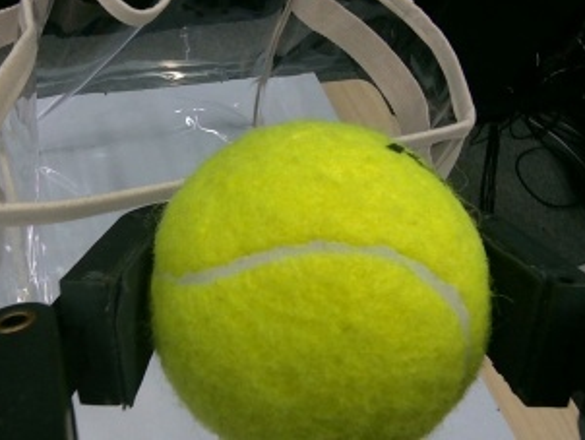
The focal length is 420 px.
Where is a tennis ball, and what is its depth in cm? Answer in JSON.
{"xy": [320, 299], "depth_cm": 6.0}
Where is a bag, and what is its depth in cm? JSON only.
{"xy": [138, 78], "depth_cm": 43.9}
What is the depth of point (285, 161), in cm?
6.9
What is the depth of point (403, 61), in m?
0.298
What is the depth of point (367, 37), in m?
0.301
